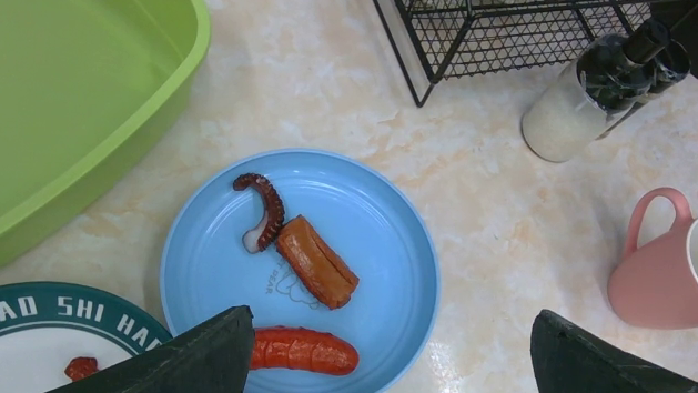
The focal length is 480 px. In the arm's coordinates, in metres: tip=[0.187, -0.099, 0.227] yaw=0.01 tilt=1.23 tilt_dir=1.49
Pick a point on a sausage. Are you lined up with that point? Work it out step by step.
Sausage: pixel (302, 349)
Spot straight below the gripper: (315, 385)
Error right in the picture ≈ -0.012 m
Error up in the picture ≈ 0.022 m
Picture right, in the arm's axes = (cos(yaw), sin(yaw)) = (cos(0.01), sin(0.01)) = (1.000, 0.010)
Picture up, in the arm's axes = (-sin(yaw), cos(yaw)) = (-0.010, 1.000)
Move = error right × picture right + error up × picture up = -0.012 × (1.000, 0.010) + 0.022 × (-0.010, 1.000) = (-0.012, 0.022) m
New position = tip + move = (0.187, -0.099) + (-0.012, 0.022) = (0.175, -0.077) m
Length of the move = √((-0.012)² + 0.022²) = 0.025 m
Lined up (within 0.02 m)? 0.025 ≥ 0.02, so no
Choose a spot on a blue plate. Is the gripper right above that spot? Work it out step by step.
Blue plate: pixel (218, 276)
Spot straight below the gripper: (315, 385)
Error right in the picture ≈ -0.074 m
Error up in the picture ≈ 0.075 m
Picture right, in the arm's axes = (cos(yaw), sin(yaw)) = (cos(0.01), sin(0.01)) = (1.000, 0.010)
Picture up, in the arm's axes = (-sin(yaw), cos(yaw)) = (-0.010, 1.000)
Move = error right × picture right + error up × picture up = -0.074 × (1.000, 0.010) + 0.075 × (-0.010, 1.000) = (-0.075, 0.074) m
New position = tip + move = (0.187, -0.099) + (-0.075, 0.074) = (0.112, -0.025) m
Length of the move = √((-0.075)² + 0.074²) = 0.105 m
Lined up (within 0.02 m)? 0.105 ≥ 0.02, so no
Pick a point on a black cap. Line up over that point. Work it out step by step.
Black cap: pixel (648, 38)
Spot straight below the gripper: (315, 385)
Error right in the picture ≈ 0.216 m
Error up in the picture ≈ 0.241 m
Picture right, in the arm's axes = (cos(yaw), sin(yaw)) = (cos(0.01), sin(0.01)) = (1.000, 0.010)
Picture up, in the arm's axes = (-sin(yaw), cos(yaw)) = (-0.010, 1.000)
Move = error right × picture right + error up × picture up = 0.216 × (1.000, 0.010) + 0.241 × (-0.010, 1.000) = (0.214, 0.243) m
New position = tip + move = (0.187, -0.099) + (0.214, 0.243) = (0.401, 0.144) m
Length of the move = √(0.214² + 0.243²) = 0.324 m
Lined up already (within 0.02 m)? 0.324 ≥ 0.02, so no
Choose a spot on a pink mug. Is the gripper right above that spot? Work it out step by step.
Pink mug: pixel (695, 281)
Spot straight below the gripper: (315, 385)
Error right in the picture ≈ 0.256 m
Error up in the picture ≈ 0.069 m
Picture right, in the arm's axes = (cos(yaw), sin(yaw)) = (cos(0.01), sin(0.01)) = (1.000, 0.010)
Picture up, in the arm's axes = (-sin(yaw), cos(yaw)) = (-0.010, 1.000)
Move = error right × picture right + error up × picture up = 0.256 × (1.000, 0.010) + 0.069 × (-0.010, 1.000) = (0.255, 0.072) m
New position = tip + move = (0.187, -0.099) + (0.255, 0.072) = (0.442, -0.027) m
Length of the move = √(0.255² + 0.072²) = 0.265 m
Lined up (within 0.02 m)? 0.265 ≥ 0.02, so no
